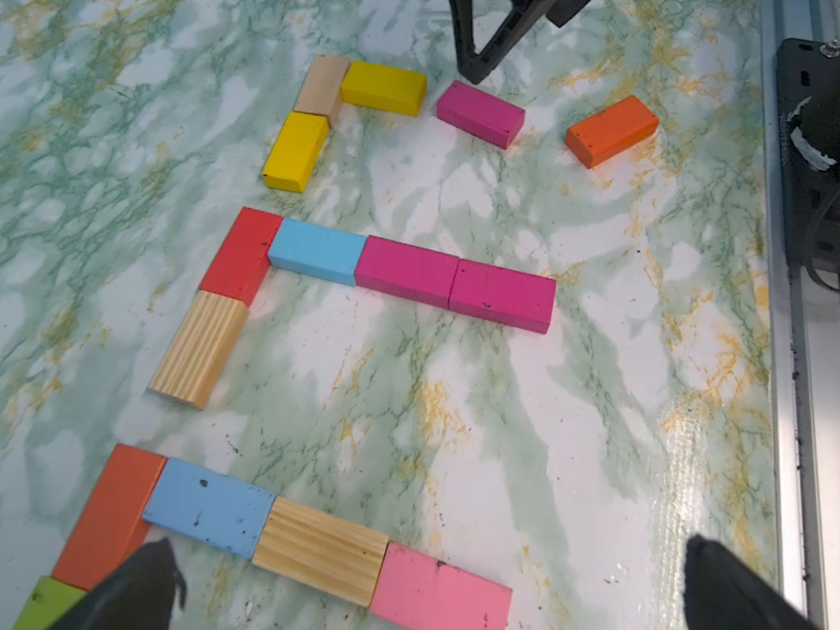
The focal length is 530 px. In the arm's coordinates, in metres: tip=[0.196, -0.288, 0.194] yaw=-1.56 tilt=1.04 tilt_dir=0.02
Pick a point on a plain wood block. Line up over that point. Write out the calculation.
Plain wood block: at (318, 549)
Spot straight below the gripper: (429, 607)
Gap right in the picture ≈ -0.053 m
Gap up in the picture ≈ 0.023 m
Picture right, in the arm's axes = (cos(yaw), sin(yaw)) = (cos(-1.56), sin(-1.56)) = (0.011, -1.000)
Picture up, in the arm's axes = (-sin(yaw), cos(yaw)) = (1.000, 0.011)
Move = gap right * picture right + gap up * picture up = -0.053 * (0.011, -1.000) + 0.023 * (1.000, 0.011) = (0.022, 0.053) m
Goal = tip + move = (0.196, -0.288) + (0.022, 0.053) = (0.218, -0.235) m
Distance to move = sqrt(0.022^2 + 0.053^2) = 0.057 m
Lined up before moving (within 0.02 m)? 0.057 >= 0.02, so no
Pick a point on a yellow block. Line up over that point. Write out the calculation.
Yellow block: at (302, 136)
Spot straight below the gripper: (429, 607)
Gap right in the picture ≈ -0.087 m
Gap up in the picture ≈ 0.273 m
Picture right, in the arm's axes = (cos(yaw), sin(yaw)) = (cos(-1.56), sin(-1.56)) = (0.011, -1.000)
Picture up, in the arm's axes = (-sin(yaw), cos(yaw)) = (1.000, 0.011)
Move = gap right * picture right + gap up * picture up = -0.087 * (0.011, -1.000) + 0.273 * (1.000, 0.011) = (0.272, 0.090) m
Goal = tip + move = (0.196, -0.288) + (0.272, 0.090) = (0.468, -0.198) m
Distance to move = sqrt(0.272^2 + 0.090^2) = 0.287 m
Lined up before moving (within 0.02 m)? 0.287 >= 0.02, so no
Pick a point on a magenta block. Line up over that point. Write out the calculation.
Magenta block: at (470, 109)
Spot straight below the gripper: (429, 607)
Gap right in the picture ≈ 0.034 m
Gap up in the picture ≈ 0.292 m
Picture right, in the arm's axes = (cos(yaw), sin(yaw)) = (cos(-1.56), sin(-1.56)) = (0.011, -1.000)
Picture up, in the arm's axes = (-sin(yaw), cos(yaw)) = (1.000, 0.011)
Move = gap right * picture right + gap up * picture up = 0.034 * (0.011, -1.000) + 0.292 * (1.000, 0.011) = (0.292, -0.031) m
Goal = tip + move = (0.196, -0.288) + (0.292, -0.031) = (0.488, -0.319) m
Distance to move = sqrt(0.292^2 + (-0.031)^2) = 0.294 m
Lined up before moving (within 0.02 m)? 0.294 >= 0.02, so no
